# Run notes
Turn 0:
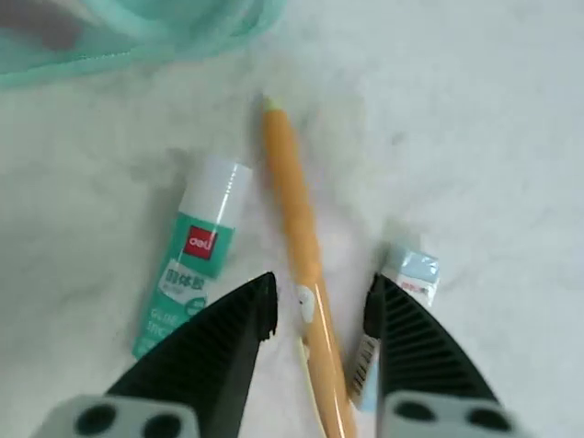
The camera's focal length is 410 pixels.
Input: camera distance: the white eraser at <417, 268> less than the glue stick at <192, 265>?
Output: no
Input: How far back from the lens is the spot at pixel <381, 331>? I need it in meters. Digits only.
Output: 0.106
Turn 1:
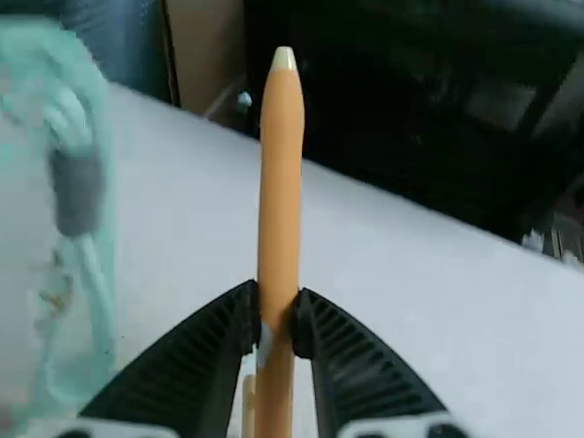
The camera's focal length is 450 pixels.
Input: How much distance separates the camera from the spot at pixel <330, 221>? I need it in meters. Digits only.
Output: 0.428
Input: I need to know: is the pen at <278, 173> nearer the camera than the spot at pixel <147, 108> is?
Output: yes
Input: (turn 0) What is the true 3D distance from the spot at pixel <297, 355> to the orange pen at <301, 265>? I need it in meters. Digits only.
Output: 0.036
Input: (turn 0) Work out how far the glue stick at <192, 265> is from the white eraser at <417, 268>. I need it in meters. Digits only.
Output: 0.083
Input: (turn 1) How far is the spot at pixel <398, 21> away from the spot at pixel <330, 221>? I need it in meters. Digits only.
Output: 0.319
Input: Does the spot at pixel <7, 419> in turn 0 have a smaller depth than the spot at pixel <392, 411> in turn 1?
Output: no
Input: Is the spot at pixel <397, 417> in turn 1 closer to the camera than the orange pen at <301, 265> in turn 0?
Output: yes
